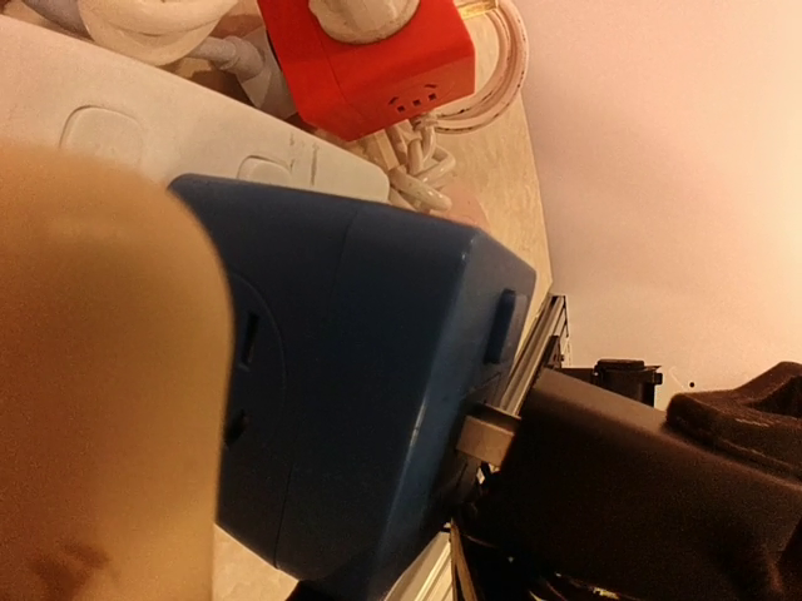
end effector centering move for the blue adapter seen at (377, 376)	left 0.4 centimetres and up 5.6 centimetres
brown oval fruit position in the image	no brown oval fruit visible
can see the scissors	NO
